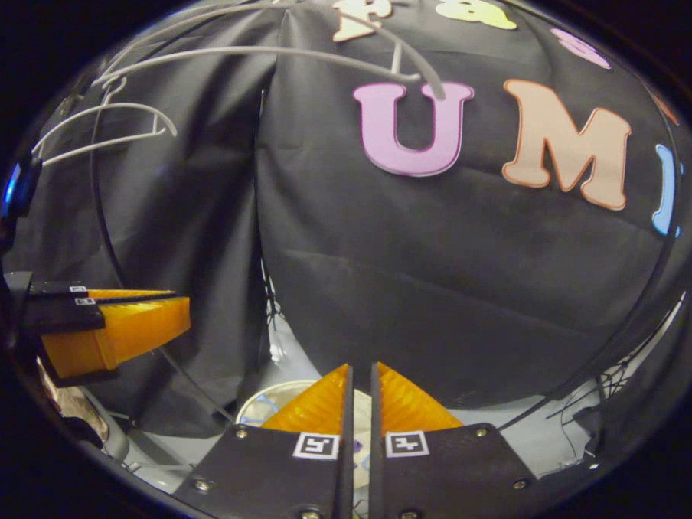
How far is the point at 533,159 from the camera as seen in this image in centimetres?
35.3

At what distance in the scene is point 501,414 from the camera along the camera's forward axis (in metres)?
0.593

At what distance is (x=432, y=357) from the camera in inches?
24.63

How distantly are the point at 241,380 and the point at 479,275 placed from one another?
3.032ft

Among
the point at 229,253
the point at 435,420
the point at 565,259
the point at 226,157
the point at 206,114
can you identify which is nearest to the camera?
the point at 435,420

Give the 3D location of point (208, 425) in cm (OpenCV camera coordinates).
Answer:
(-58.3, 75.8, 64.9)

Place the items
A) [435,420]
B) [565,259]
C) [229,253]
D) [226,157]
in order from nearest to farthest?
[435,420]
[565,259]
[226,157]
[229,253]

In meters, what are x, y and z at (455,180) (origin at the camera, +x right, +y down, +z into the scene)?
(0.241, -0.203, 0.476)

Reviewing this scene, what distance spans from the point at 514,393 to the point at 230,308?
101.4 cm

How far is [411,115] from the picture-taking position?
0.455m

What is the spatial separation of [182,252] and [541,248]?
3.058 feet

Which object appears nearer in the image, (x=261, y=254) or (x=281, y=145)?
(x=281, y=145)

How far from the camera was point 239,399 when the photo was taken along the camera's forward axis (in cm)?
79.3

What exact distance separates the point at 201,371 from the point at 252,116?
1.011 metres

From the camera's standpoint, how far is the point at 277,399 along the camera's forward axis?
1.702 feet

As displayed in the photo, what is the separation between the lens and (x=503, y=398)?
0.575 meters

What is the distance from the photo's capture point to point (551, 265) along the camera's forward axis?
0.408 metres

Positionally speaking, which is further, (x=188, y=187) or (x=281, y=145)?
(x=281, y=145)

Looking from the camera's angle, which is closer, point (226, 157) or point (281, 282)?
point (226, 157)

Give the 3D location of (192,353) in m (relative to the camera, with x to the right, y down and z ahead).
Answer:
(-0.546, 0.363, 0.672)

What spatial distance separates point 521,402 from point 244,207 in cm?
132.0

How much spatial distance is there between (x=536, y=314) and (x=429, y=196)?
42.1 centimetres

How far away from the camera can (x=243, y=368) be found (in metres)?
0.792
